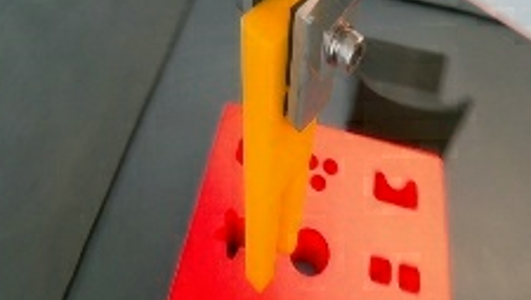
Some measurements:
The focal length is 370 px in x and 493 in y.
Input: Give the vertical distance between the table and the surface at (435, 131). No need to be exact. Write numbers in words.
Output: three centimetres
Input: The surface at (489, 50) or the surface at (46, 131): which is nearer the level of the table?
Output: the surface at (489, 50)
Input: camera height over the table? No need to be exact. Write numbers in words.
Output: thirty-four centimetres
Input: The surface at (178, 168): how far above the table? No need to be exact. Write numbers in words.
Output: zero centimetres
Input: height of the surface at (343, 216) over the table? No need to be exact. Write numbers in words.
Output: five centimetres
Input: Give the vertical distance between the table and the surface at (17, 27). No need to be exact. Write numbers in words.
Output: eleven centimetres
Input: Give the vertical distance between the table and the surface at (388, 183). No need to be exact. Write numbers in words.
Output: five centimetres
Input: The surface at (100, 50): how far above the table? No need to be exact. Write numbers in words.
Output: six centimetres
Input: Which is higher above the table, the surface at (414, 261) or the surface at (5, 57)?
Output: the surface at (5, 57)
